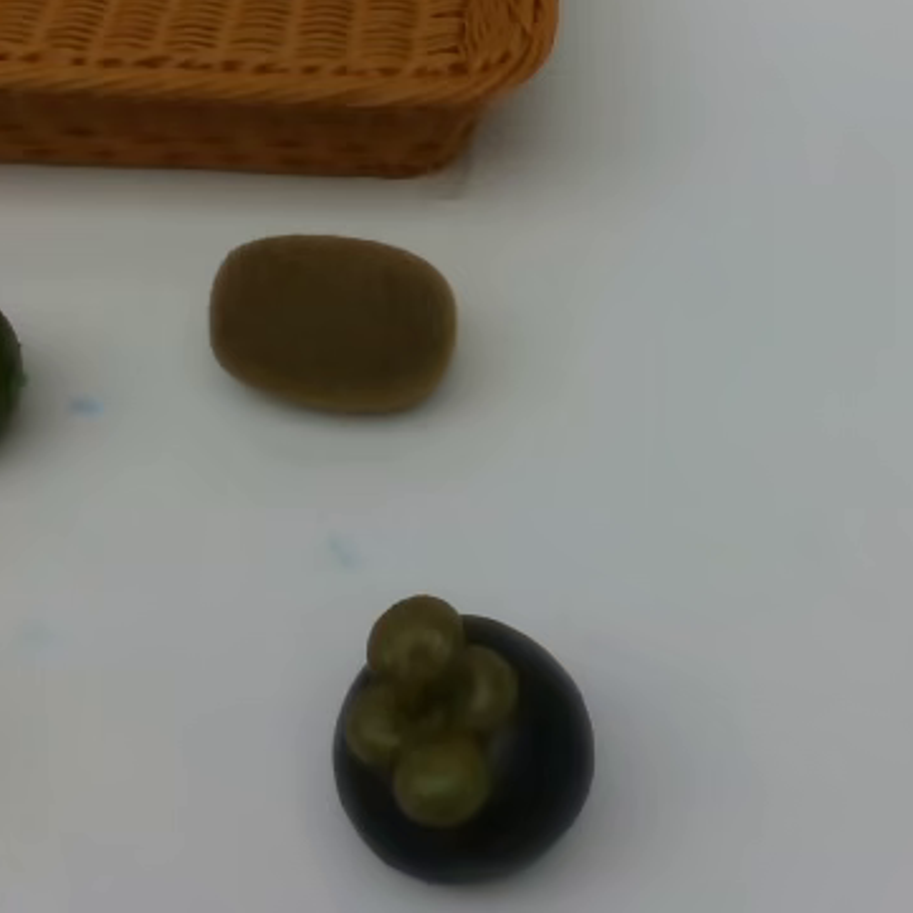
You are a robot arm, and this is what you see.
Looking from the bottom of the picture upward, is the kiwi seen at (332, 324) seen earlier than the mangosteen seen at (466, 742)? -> no
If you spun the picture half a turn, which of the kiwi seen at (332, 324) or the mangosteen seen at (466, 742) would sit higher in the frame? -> the mangosteen
